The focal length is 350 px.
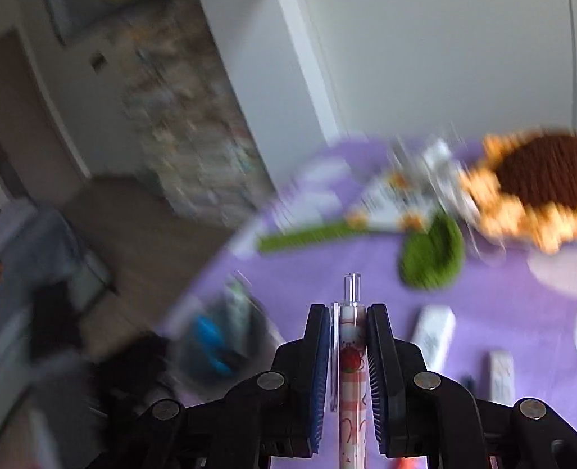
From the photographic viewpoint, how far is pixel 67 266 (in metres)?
1.25

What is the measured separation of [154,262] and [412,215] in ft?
4.72

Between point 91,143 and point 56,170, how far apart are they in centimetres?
76.2

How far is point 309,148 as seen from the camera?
32.77 inches

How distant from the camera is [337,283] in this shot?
335mm

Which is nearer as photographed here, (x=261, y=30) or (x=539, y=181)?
(x=539, y=181)

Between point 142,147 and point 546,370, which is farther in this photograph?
point 142,147

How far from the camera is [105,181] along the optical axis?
302.6 cm

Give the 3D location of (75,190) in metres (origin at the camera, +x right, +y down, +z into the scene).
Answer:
(-2.425, -0.460, 3.341)

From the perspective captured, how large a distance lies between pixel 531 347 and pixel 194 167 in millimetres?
1377

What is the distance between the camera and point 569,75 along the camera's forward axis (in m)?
0.41

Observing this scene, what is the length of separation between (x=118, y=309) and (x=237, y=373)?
1418mm

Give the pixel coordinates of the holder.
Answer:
[222, 341]

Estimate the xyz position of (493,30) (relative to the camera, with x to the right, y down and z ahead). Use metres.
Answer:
(0.347, -0.366, 0.454)

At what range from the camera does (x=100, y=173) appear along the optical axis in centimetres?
322.1

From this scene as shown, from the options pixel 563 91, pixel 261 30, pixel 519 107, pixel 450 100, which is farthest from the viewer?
pixel 261 30

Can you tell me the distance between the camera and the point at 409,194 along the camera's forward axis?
346mm

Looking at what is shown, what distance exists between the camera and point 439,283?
26.0cm

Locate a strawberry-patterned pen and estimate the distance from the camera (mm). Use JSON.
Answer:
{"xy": [353, 431], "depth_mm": 112}
